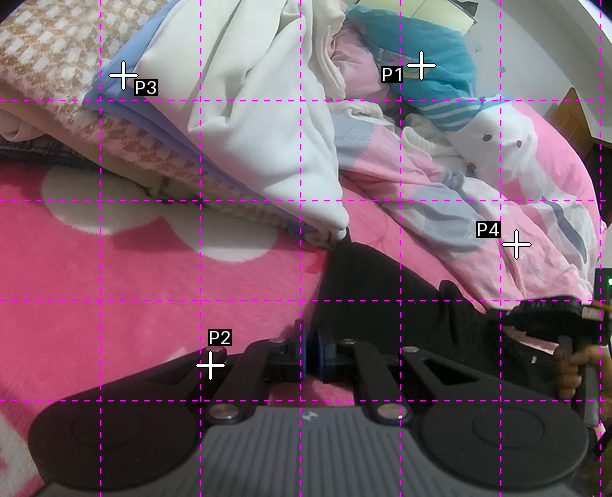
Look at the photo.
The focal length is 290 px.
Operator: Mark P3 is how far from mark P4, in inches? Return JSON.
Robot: {"estimate_in": 23.3}
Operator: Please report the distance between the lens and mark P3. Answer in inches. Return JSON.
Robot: {"estimate_in": 3.1}
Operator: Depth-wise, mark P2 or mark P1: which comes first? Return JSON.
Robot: {"estimate": "mark P2"}
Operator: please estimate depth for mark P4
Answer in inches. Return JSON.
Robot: {"estimate_in": 17.2}
